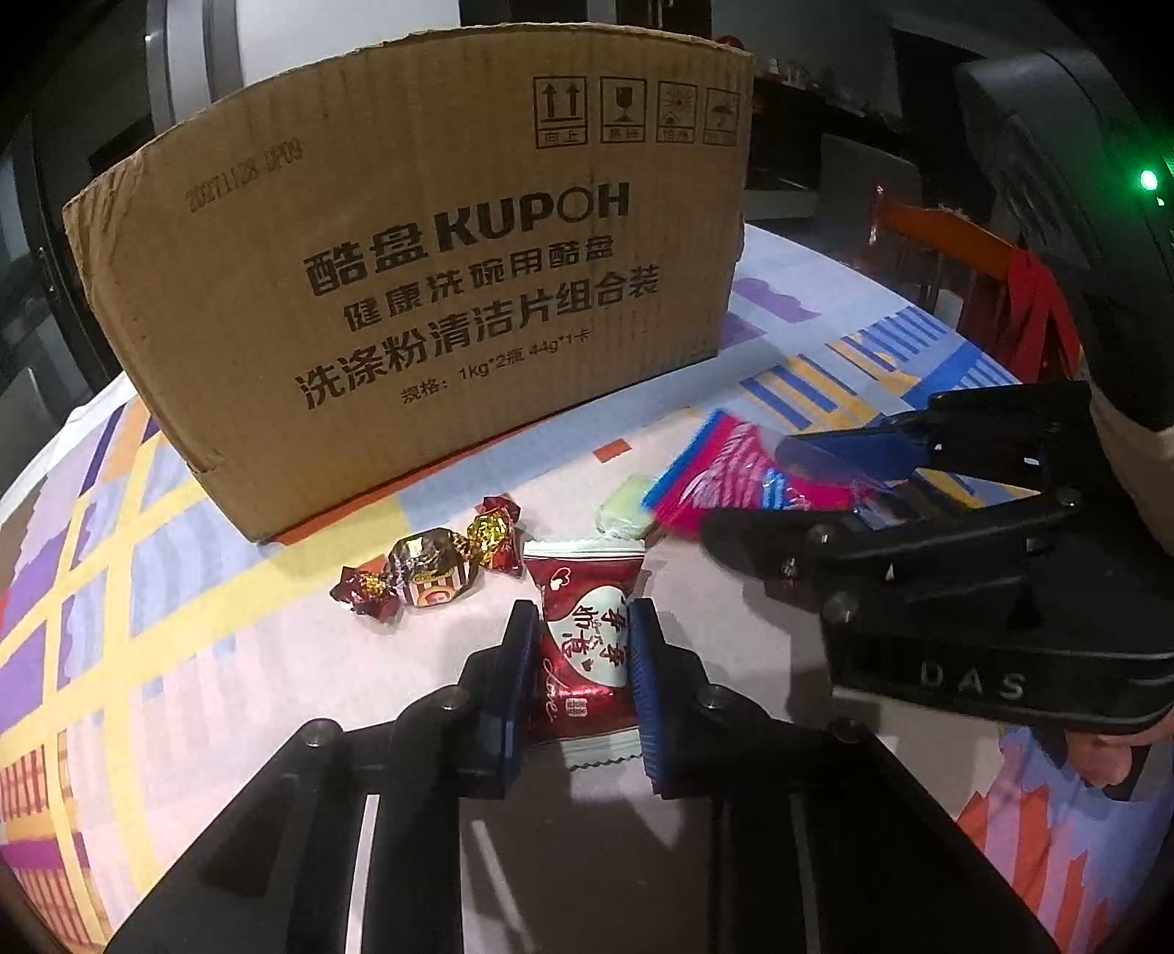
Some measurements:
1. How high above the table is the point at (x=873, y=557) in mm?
Approximately 54 mm
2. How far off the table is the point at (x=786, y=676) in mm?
Approximately 0 mm
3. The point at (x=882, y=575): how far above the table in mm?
Approximately 52 mm
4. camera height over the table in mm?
Approximately 122 mm
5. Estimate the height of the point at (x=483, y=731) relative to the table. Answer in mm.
Approximately 41 mm
